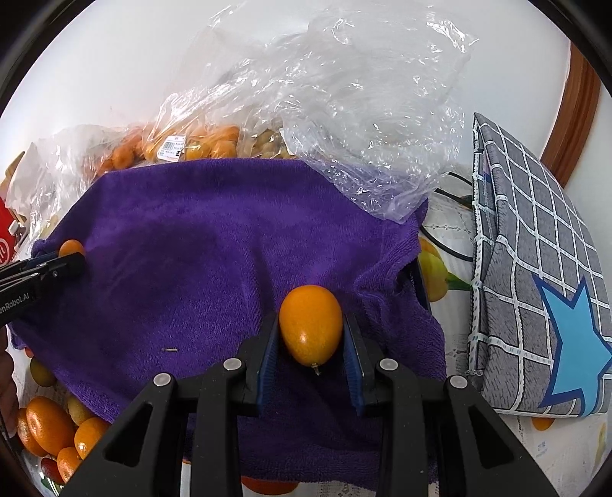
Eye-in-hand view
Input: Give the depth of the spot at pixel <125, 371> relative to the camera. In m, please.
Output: 0.10
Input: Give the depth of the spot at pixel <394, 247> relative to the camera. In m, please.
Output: 0.13
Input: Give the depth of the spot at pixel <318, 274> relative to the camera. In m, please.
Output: 0.15
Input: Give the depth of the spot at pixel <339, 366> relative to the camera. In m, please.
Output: 0.11
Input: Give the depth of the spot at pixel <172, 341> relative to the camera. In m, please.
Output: 0.12
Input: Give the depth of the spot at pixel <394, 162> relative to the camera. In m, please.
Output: 0.17
